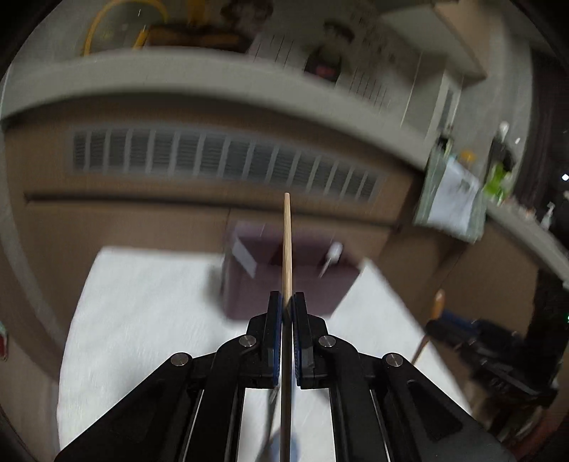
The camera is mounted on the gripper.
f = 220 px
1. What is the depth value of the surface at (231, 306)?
about 27.3 centimeters
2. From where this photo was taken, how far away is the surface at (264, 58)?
about 63.2 centimeters
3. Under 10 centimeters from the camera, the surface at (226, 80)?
no
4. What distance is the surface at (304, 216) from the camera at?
about 41.3 centimeters
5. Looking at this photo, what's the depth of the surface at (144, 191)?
about 28.5 centimeters
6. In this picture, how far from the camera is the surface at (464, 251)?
about 65.4 centimeters
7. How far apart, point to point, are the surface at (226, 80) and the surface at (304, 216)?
about 27.6 centimeters
